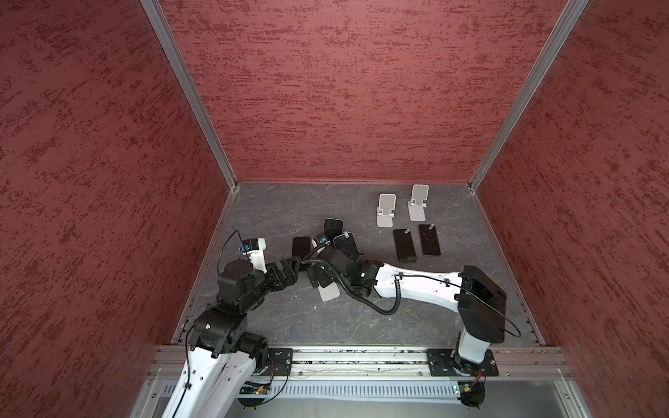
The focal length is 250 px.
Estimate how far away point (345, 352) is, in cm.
78.8
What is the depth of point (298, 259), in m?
0.69
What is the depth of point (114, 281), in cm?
62.1
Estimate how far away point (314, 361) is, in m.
0.77
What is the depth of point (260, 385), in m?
0.72
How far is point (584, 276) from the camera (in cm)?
70.4
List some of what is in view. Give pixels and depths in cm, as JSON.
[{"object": "middle black phone with tag", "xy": [406, 249], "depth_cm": 100.3}, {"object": "tilted black phone with tag", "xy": [345, 243], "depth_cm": 86.9}, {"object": "white slotted cable duct", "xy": [278, 389], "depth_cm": 71.4}, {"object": "aluminium front rail", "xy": [309, 363], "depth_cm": 76.6}]
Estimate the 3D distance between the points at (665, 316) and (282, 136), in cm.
119.1
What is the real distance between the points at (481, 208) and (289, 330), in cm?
100.4
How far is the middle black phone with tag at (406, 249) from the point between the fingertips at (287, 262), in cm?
49.6
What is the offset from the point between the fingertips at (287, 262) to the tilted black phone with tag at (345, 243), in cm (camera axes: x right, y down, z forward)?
16.8, -3.4, 14.2
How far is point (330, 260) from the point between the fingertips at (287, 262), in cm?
18.8
